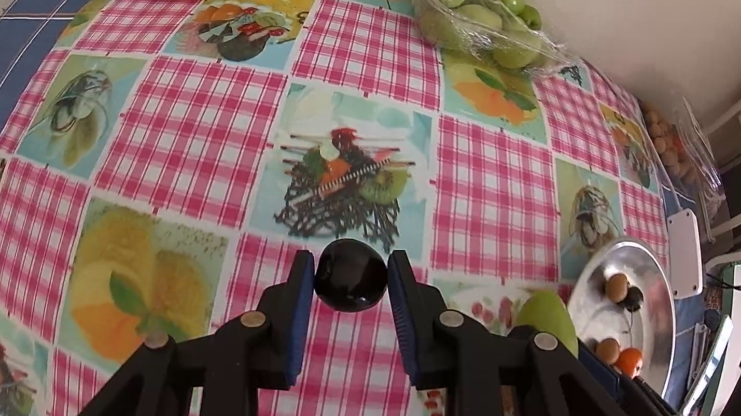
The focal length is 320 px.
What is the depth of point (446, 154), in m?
0.24
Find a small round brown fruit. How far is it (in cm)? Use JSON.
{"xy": [612, 284], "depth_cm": 20.3}
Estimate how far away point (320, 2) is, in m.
0.29
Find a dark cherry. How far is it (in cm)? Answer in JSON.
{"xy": [350, 280], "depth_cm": 11.5}
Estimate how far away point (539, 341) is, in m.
0.06
